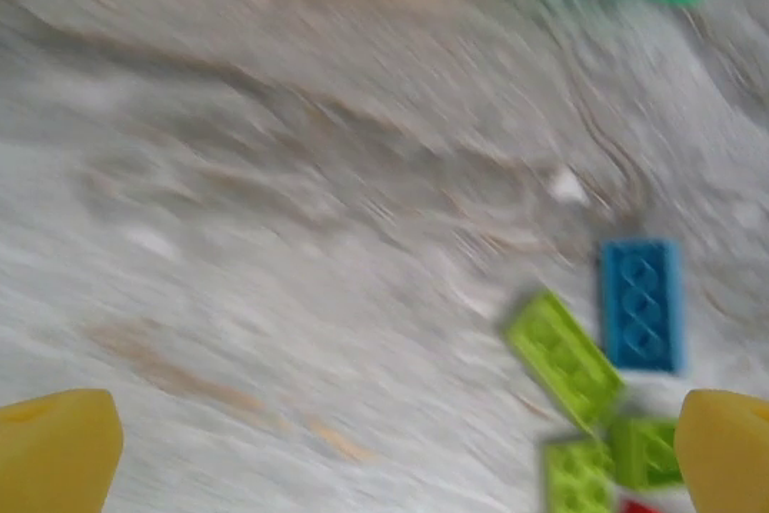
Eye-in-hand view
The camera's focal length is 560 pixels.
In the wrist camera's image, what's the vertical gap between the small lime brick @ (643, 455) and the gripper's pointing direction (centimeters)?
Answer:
Estimate: 14.4 cm down.
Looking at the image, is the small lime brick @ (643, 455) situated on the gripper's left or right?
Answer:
That's right.
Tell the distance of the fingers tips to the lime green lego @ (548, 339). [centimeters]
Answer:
approx 18.9 cm
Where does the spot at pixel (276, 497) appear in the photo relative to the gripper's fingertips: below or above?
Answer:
In the photo, the spot at pixel (276, 497) is below the gripper's fingertips.
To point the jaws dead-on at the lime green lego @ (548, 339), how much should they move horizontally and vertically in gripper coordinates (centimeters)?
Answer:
It's 7.2 cm right and 9.7 cm down in the gripper's frame.
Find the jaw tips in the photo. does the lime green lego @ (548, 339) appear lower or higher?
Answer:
The lime green lego @ (548, 339) is higher in the photo.
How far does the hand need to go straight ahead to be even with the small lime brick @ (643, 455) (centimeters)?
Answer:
It's 12.0 cm.
